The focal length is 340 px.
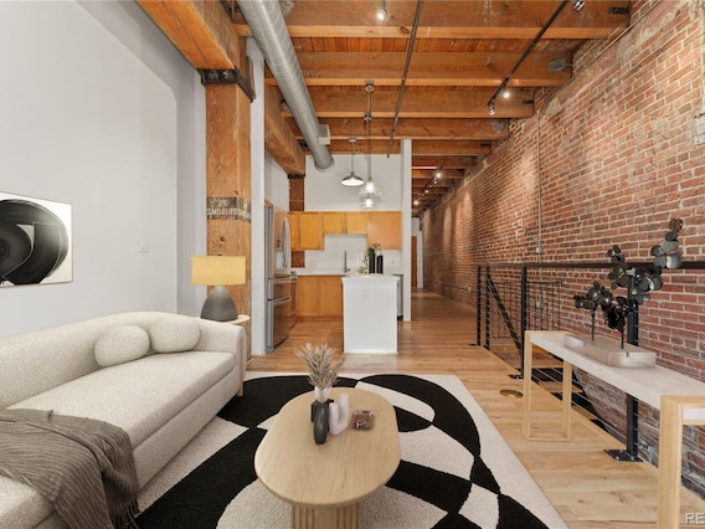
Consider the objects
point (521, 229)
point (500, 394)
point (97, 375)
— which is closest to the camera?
point (97, 375)

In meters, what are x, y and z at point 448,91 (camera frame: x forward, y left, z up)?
(5.40, -1.56, 2.78)

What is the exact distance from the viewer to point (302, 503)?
3.67ft

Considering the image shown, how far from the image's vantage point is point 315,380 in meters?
1.56

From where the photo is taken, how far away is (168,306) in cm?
354

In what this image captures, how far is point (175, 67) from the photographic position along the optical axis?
3652 mm

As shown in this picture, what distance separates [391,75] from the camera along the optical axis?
4.49 meters

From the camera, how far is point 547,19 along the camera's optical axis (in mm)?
3508

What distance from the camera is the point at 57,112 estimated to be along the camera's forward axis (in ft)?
7.67

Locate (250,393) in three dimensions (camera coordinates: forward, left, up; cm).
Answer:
(312, 92, -116)

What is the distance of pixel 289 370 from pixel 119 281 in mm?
1801

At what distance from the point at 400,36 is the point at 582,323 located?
12.8ft

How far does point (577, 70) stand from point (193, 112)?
473 centimetres

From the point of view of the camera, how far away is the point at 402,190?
7.05 metres

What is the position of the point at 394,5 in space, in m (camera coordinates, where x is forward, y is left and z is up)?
(3.46, -0.43, 2.65)

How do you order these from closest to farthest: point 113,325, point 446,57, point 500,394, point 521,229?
point 113,325
point 500,394
point 446,57
point 521,229

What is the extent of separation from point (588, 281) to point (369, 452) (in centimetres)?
370

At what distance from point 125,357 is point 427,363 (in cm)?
295

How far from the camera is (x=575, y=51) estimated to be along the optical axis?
428 cm

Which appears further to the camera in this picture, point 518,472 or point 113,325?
point 113,325

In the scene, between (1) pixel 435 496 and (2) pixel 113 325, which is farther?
(2) pixel 113 325

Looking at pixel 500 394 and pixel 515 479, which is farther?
pixel 500 394

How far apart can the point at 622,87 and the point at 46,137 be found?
16.4 ft
